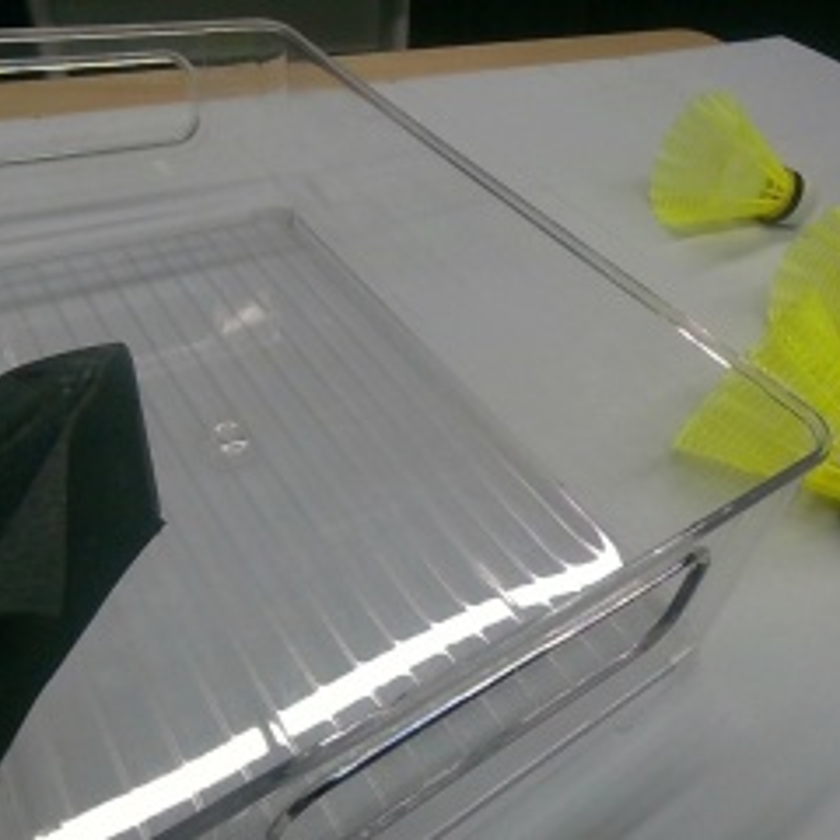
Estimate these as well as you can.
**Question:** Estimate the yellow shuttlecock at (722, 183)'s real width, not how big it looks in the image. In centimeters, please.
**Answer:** 6.0

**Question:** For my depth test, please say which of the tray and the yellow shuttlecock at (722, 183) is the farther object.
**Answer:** yellow shuttlecock

